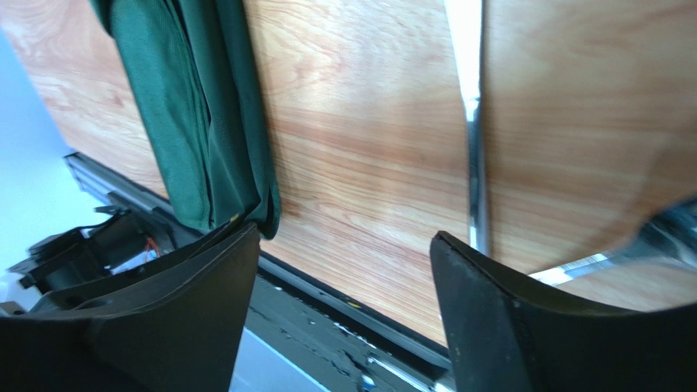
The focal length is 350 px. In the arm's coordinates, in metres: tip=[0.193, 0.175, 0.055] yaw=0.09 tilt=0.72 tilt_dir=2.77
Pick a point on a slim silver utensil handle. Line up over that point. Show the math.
Slim silver utensil handle: pixel (474, 172)
Spot straight below the gripper: (397, 190)
Offset right in the image ≈ 0.037 m
Offset up in the image ≈ 0.025 m
Image right, in the arm's axes = (cos(yaw), sin(yaw)) = (cos(0.09), sin(0.09)) = (0.996, 0.090)
Image up, in the arm's axes = (-sin(yaw), cos(yaw)) = (-0.090, 0.996)
Move = offset right * image right + offset up * image up = 0.037 * (0.996, 0.090) + 0.025 * (-0.090, 0.996) = (0.035, 0.028) m
New position = tip + move = (0.193, 0.175) + (0.035, 0.028) = (0.228, 0.203) m
Distance to move = sqrt(0.035^2 + 0.028^2) = 0.045 m
Already lined up (within 0.02 m)? 0.045 >= 0.02, so no
